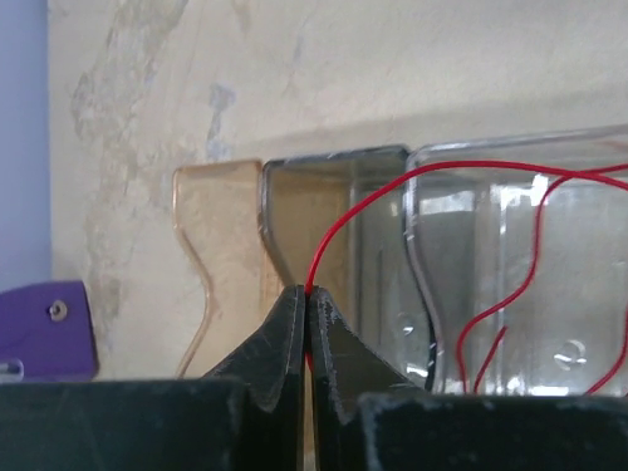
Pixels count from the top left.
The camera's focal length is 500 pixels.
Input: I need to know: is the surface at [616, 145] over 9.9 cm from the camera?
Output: Yes.
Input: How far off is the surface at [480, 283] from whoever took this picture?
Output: 22.8 cm.
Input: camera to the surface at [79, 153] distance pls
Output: 54.3 cm.
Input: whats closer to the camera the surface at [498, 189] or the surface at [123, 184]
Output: The surface at [498, 189].
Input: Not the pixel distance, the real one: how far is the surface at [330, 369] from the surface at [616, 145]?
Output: 16.8 cm.
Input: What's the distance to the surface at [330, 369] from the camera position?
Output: 8.2 cm.
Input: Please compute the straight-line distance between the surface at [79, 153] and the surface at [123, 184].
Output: 11.2 cm.
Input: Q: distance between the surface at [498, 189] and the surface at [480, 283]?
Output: 4.4 cm.
